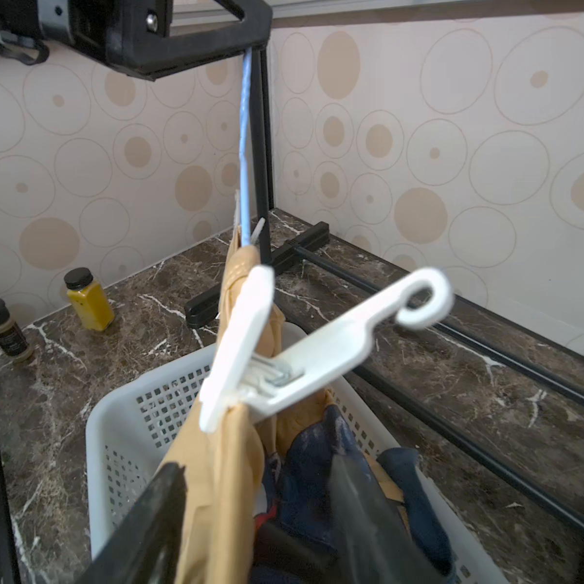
Input: How far forward is the basket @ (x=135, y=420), measured from the fingertips along where the gripper points?
Output: 21.1 cm
Input: teleop check: sideways distance from claw to the basket?
Output: 14.6 cm left
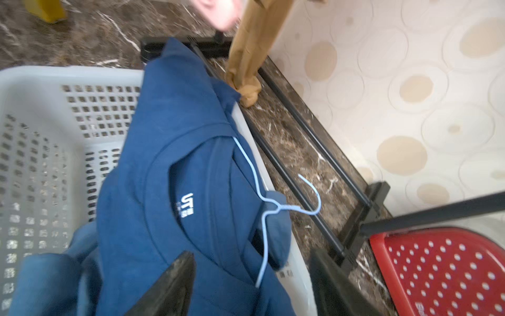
Input: How far forward is the blue cloth @ (x=179, y=201), measured from the fingertips along where the gripper points?
Output: 8.2 cm
Input: teleop check: sideways distance from claw to the blue cloth @ (x=179, y=201)?
Output: 7.6 cm left
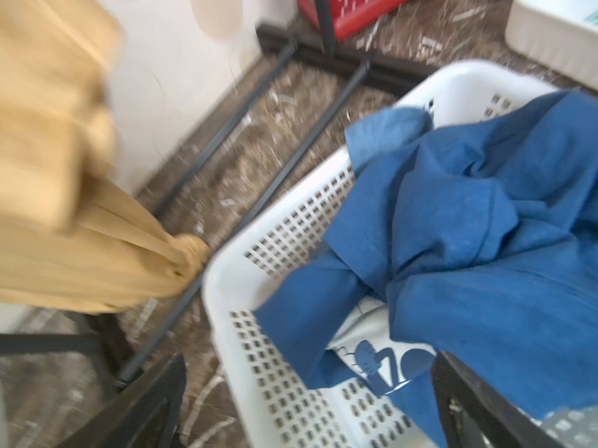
Input: How far forward is the blue cloth @ (x=393, y=126), measured from the fingertips along where the gripper points?
Output: 19.2 cm
Input: teleop check: sideways distance from claw to the white tray @ (x=291, y=416)?
Output: 1.6 cm left
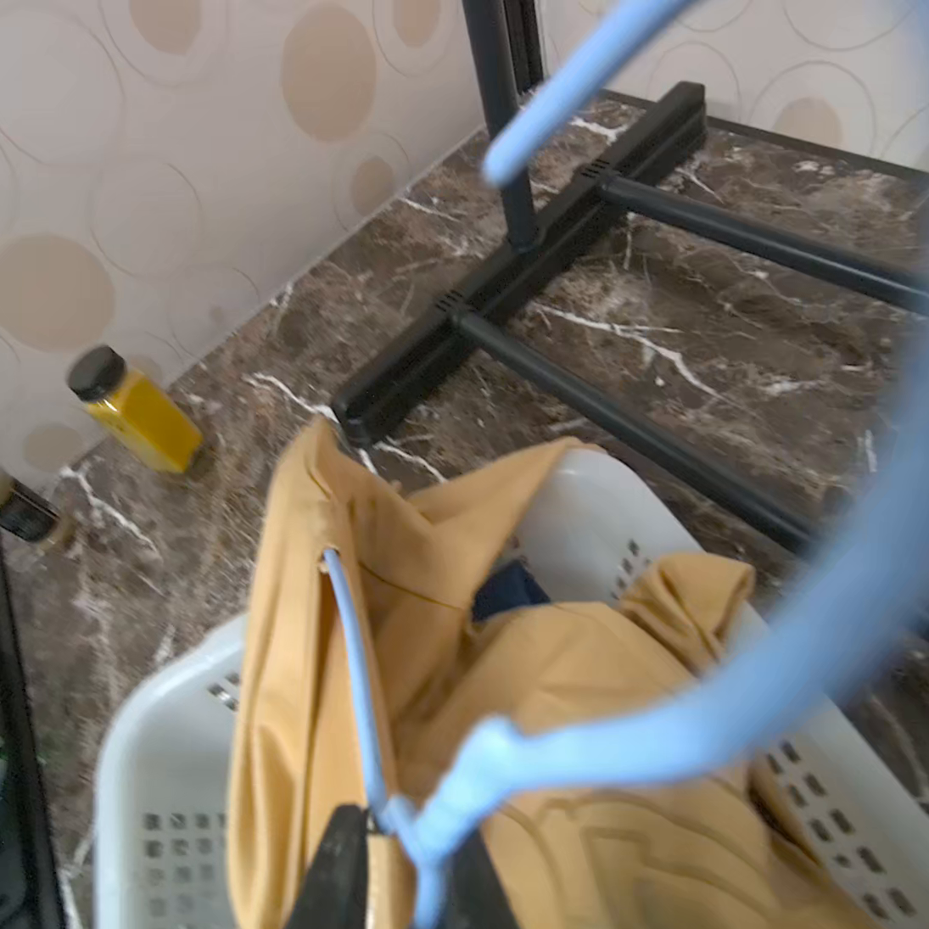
Input: How far forward is the small bottle @ (x=122, y=397), measured from the fingertips along where the gripper points?
Output: 35.6 cm
Input: teleop check: sideways distance from claw to the small bottle @ (x=122, y=397)?
Output: 21.4 cm left
